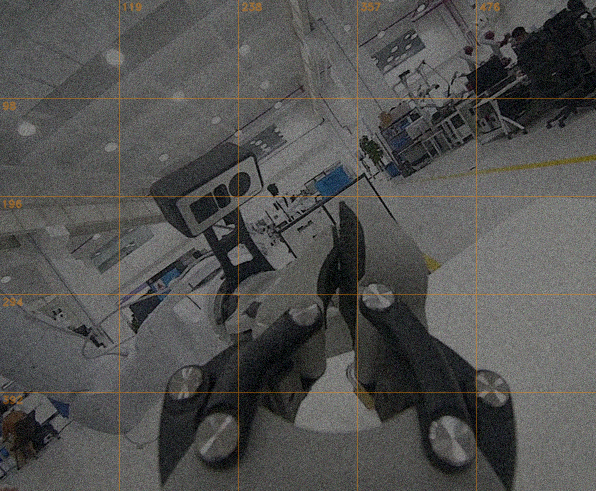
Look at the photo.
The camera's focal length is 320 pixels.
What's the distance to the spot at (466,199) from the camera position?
10.7 ft.
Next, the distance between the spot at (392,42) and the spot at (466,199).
17.0 ft.
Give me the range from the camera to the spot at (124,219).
22.6 ft.
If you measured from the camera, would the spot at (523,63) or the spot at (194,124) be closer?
The spot at (523,63).
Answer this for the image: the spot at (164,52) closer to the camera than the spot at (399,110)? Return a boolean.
True
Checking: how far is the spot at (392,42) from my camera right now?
21.4 ft.
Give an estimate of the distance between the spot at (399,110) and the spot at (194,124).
13.6 ft.
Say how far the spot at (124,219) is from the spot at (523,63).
24.3 ft.
